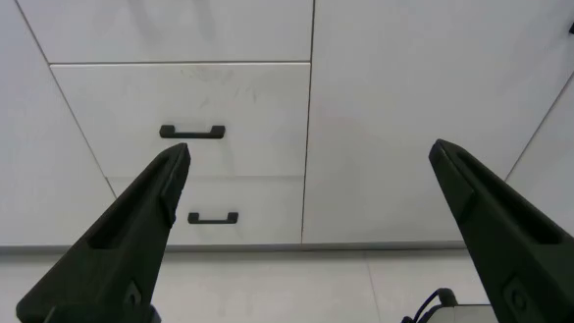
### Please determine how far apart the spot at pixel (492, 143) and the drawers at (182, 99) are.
about 0.534 metres

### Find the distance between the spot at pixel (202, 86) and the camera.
about 0.484 metres

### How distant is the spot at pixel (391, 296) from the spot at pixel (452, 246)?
about 0.228 metres

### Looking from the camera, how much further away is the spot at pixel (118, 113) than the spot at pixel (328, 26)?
about 0.081 metres

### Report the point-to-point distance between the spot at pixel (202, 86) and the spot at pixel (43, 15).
about 0.216 metres

